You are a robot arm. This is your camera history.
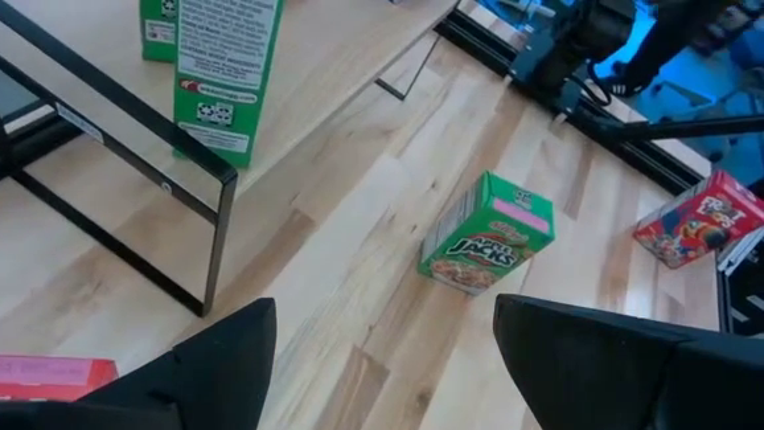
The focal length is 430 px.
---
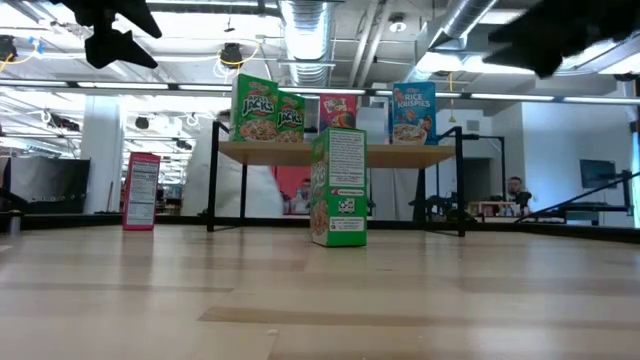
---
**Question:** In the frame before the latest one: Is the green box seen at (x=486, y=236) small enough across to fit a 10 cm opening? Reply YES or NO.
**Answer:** YES.

